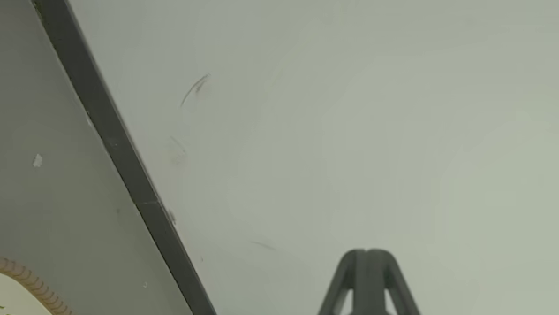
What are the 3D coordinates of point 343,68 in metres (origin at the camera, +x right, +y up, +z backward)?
(0.080, 0.109, -0.538)

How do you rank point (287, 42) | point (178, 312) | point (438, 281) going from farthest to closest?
1. point (178, 312)
2. point (438, 281)
3. point (287, 42)

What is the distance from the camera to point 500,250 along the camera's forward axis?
1.933ft

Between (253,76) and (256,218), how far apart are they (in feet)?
0.758

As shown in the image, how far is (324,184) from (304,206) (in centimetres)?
5.4

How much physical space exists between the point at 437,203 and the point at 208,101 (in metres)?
0.348

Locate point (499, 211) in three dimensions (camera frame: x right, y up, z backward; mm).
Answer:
(313, -76, -561)

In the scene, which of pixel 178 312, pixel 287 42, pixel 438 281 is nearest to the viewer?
pixel 287 42

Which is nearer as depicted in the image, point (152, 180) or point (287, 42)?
point (287, 42)

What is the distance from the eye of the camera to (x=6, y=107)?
569mm

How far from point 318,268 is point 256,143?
23.9 centimetres

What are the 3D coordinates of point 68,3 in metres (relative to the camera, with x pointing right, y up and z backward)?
(-0.255, 0.189, -0.605)

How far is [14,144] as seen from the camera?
0.569 meters

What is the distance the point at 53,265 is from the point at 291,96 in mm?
368

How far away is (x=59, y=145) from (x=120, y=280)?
21.2 cm

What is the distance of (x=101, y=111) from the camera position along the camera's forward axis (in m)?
0.668

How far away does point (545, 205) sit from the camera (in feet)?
1.759

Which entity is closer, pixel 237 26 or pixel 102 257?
pixel 237 26

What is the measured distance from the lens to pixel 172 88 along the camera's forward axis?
0.622 m

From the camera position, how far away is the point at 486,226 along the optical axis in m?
0.578

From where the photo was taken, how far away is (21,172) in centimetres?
57.1

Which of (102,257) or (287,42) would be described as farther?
(102,257)

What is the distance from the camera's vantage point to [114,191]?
702 millimetres
